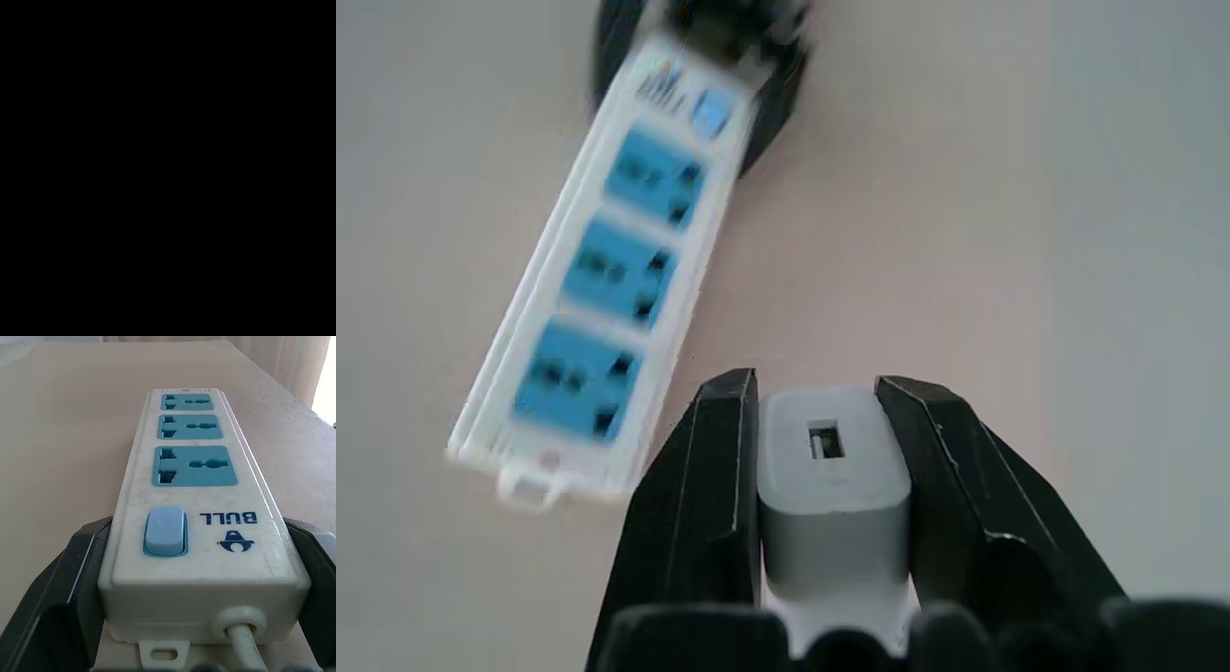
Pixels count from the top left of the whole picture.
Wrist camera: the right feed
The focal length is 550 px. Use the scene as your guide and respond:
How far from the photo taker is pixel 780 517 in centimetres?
7.3

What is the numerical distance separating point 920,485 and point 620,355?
135 mm

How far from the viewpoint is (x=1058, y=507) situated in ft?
0.209

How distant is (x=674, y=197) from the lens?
21.1 centimetres

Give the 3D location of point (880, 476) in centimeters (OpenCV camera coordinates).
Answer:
(1.5, 2.0, 7.8)

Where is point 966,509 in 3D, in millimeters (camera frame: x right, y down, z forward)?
(22, 20, 62)

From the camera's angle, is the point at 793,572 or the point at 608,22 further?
the point at 608,22

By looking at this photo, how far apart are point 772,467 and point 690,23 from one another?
22.1cm

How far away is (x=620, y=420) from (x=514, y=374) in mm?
36

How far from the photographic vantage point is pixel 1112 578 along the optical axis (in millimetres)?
59

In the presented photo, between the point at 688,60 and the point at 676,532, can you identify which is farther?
the point at 688,60

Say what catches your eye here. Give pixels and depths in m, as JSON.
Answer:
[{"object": "white charger", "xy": [831, 485], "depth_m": 0.077}]

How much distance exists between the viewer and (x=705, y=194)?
0.218m

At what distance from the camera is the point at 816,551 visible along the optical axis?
0.249 ft

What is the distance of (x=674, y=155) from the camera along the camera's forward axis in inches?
8.48

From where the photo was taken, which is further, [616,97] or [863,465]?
[616,97]

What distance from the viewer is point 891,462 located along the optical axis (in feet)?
0.264

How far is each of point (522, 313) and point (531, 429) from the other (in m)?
0.036
